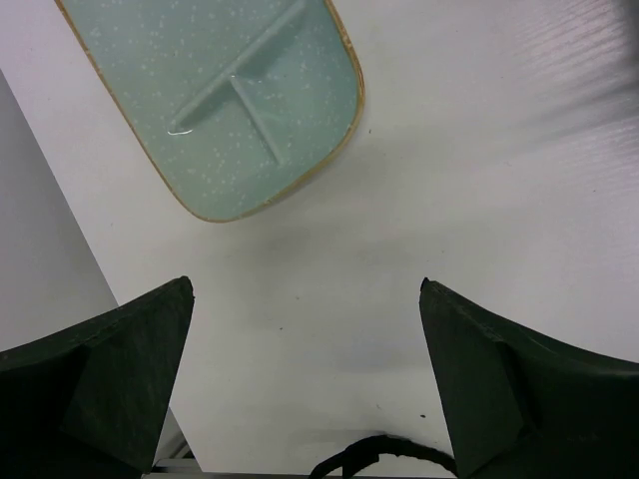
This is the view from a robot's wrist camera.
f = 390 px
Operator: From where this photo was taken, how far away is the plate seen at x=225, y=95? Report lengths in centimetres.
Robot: 23 centimetres
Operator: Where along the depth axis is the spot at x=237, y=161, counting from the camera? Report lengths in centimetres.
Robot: 24 centimetres
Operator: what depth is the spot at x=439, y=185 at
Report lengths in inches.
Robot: 8 inches
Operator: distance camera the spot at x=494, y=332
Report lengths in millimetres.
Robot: 91 millimetres
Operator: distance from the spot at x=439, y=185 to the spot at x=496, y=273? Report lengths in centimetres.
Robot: 6 centimetres
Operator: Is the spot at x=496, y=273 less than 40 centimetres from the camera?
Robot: yes
